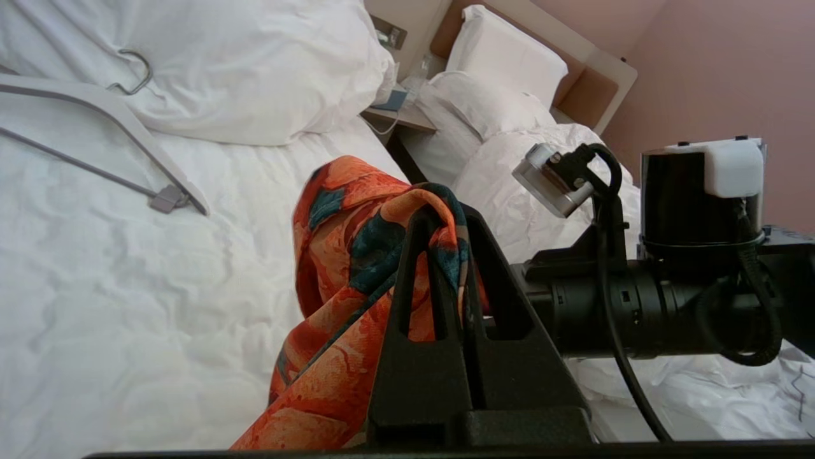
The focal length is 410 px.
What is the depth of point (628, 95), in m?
2.732
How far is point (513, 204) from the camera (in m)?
1.282
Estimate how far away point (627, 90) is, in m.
2.669
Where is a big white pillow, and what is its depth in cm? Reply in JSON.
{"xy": [255, 70], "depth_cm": 80.1}
